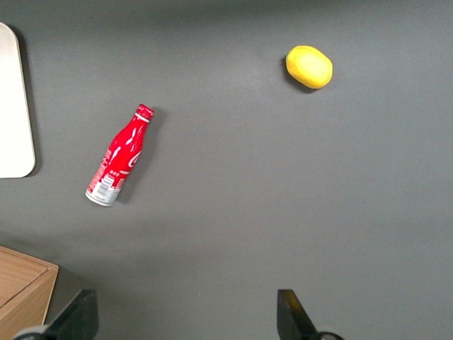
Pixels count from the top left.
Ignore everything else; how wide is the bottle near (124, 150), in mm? 49
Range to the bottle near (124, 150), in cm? 50.7
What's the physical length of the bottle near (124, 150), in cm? 18.5
